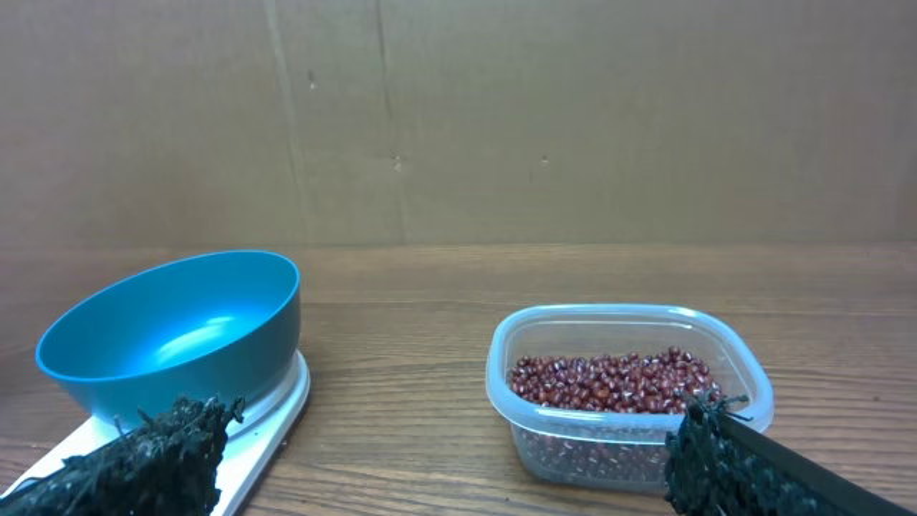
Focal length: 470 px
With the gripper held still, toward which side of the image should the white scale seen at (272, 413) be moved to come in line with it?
right
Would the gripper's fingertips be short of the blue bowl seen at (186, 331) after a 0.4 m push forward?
no
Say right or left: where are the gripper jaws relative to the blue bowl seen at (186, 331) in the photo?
right
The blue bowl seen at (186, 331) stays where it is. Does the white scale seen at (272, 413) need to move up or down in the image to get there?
up
